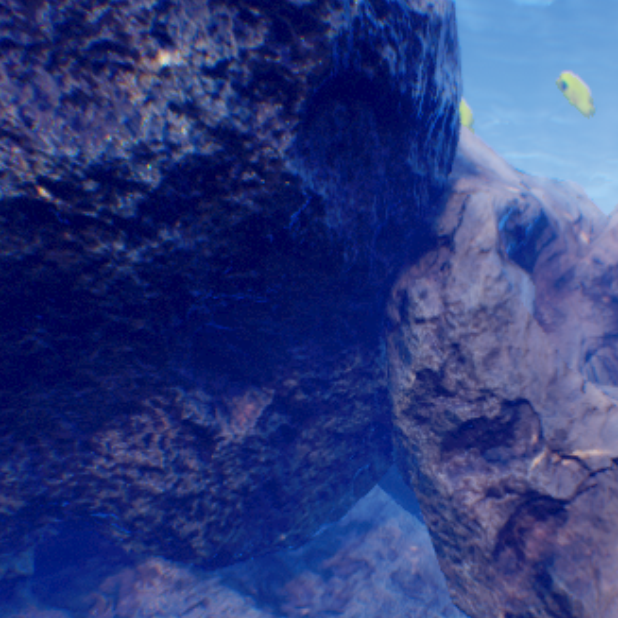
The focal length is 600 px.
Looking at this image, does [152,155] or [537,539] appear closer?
[152,155]

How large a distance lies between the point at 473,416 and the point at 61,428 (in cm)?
319

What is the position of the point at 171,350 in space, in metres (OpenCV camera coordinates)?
(-0.99, 0.34, 4.73)

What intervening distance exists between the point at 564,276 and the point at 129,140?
182 inches

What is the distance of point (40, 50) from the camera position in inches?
144

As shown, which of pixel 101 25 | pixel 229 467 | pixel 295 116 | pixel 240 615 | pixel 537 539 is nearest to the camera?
pixel 101 25

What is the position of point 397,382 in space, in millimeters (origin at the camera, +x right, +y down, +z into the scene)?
(791, 658, 5233)

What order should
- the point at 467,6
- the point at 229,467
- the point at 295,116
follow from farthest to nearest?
the point at 467,6 → the point at 229,467 → the point at 295,116

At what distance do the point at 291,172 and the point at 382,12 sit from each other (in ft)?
3.56

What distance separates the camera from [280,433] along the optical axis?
545cm

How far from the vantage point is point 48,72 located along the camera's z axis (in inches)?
144

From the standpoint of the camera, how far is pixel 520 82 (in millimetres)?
22321

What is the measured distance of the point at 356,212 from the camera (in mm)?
4635

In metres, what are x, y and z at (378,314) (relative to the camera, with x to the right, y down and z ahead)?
(0.66, 0.07, 5.61)

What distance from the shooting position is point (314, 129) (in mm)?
4040

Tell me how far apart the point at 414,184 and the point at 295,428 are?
94.0 inches

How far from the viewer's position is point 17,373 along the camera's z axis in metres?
4.28

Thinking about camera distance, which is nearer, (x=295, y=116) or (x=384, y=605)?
(x=295, y=116)

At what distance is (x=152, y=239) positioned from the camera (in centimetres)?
395

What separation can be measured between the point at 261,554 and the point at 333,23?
546cm

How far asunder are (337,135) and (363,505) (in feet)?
17.0

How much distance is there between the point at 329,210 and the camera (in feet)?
14.5

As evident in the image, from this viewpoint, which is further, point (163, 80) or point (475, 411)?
point (475, 411)
